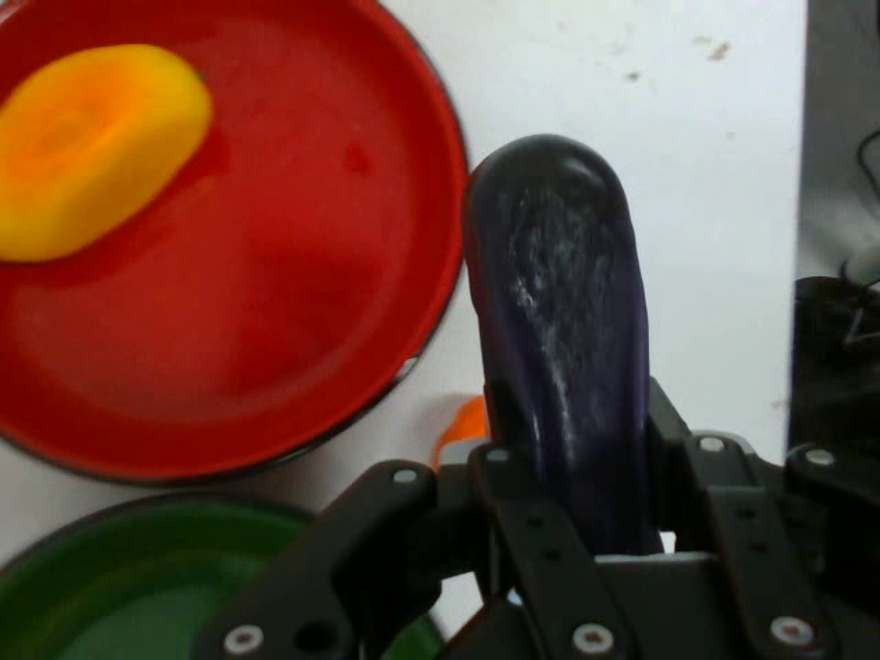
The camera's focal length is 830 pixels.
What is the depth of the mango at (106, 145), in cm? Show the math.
Actual span ≈ 7.8 cm
Endpoints: (106, 47), (106, 233)
Apparent span = 233 - 47 = 186 px
Distance from the camera = focal length × actual span / apparent span = 830 × 7.8 / 186 = 34.8 cm
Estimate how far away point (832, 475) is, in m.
0.146
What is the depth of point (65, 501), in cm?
34.9
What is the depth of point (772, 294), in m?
0.392
